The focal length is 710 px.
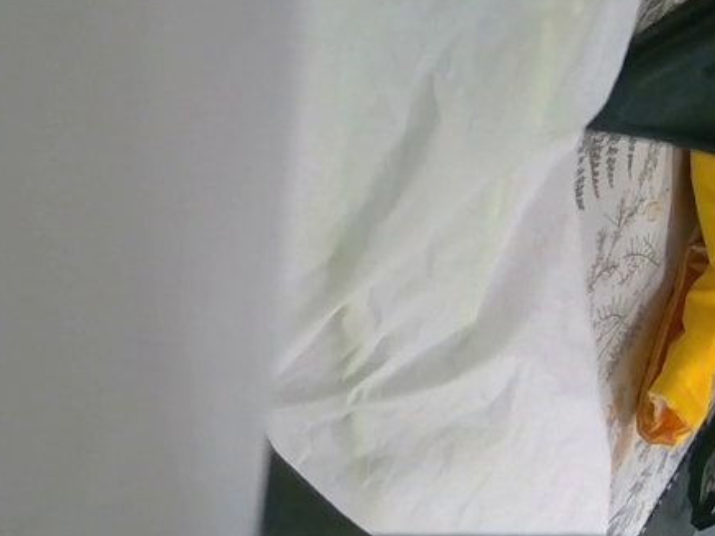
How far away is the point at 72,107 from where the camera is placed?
0.105 m

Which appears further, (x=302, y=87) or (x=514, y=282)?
(x=514, y=282)

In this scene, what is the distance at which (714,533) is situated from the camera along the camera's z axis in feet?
2.153

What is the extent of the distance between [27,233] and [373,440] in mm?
118

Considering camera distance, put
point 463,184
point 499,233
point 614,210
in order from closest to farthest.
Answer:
1. point 463,184
2. point 499,233
3. point 614,210

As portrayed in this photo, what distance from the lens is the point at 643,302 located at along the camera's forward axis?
36.8cm

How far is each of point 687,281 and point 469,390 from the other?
0.711 feet

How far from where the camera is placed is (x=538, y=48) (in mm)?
225

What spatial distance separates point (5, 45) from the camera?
0.095 metres

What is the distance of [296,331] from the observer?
0.157 meters

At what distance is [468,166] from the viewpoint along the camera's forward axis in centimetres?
20.3

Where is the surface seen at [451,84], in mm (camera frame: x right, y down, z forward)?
(22, -46, 188)

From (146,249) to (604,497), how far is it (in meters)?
0.328

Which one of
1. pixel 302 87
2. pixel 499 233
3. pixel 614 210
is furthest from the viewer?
pixel 614 210

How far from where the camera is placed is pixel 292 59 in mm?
140

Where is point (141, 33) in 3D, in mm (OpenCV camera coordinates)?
(-35, -38, 113)

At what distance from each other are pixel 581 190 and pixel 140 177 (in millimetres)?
199

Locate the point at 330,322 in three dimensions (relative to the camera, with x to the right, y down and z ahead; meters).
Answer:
(-0.007, 0.013, 0.165)

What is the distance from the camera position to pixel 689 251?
39.9 centimetres

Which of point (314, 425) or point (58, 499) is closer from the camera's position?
point (58, 499)

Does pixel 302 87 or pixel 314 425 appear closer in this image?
pixel 302 87

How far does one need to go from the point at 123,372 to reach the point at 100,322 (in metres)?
0.011

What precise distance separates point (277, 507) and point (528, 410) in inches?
7.93
